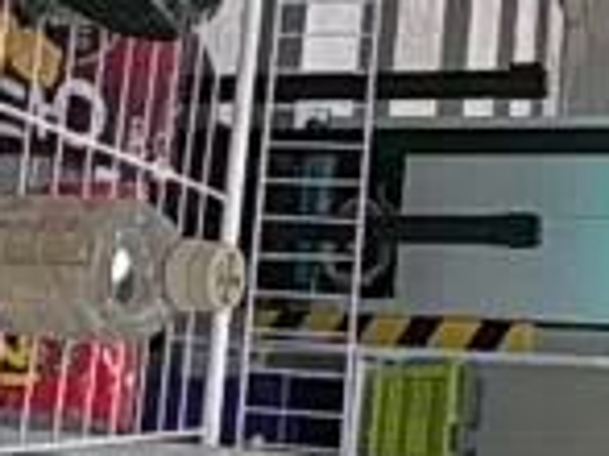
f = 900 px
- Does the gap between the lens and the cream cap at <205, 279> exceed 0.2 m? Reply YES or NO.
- YES
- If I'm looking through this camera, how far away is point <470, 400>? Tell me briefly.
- Its depth is about 2.02 m.
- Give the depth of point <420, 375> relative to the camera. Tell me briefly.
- About 1.98 m from the camera.
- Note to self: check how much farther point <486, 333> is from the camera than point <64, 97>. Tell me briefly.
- Just about 1.52 m.
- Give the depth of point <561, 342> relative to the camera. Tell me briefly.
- It's roughly 2.19 m from the lens.
